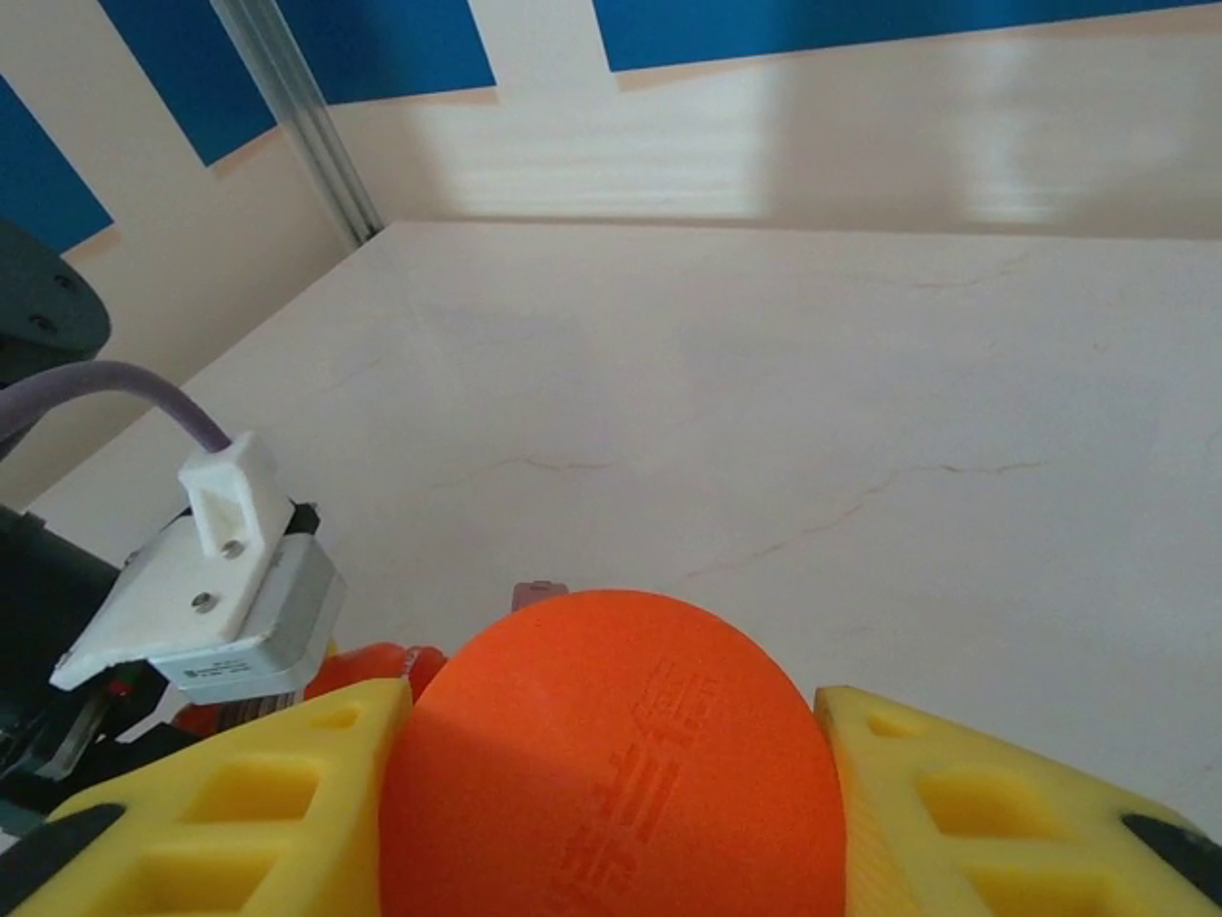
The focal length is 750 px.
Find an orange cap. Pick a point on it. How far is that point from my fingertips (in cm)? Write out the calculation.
Where the fingertips would meet: pixel (617, 726), depth ~ 9.4 cm
Orange cap: pixel (613, 755), depth ~ 7.9 cm
Forward = object depth - fingertip depth = 7.9 - 9.4 = -1.5 cm
Right of the fingertips ~ -0.1 cm
Down from the fingertips ~ -0.2 cm
Distance = sqrt(forward**2 + right**2 + down**2) = sqrt((-1.5)**2 + (-0.1)**2 + (-0.2)**2) = 1.5 cm
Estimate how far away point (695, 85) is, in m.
0.577
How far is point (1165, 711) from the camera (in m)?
0.271
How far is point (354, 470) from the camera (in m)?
0.520
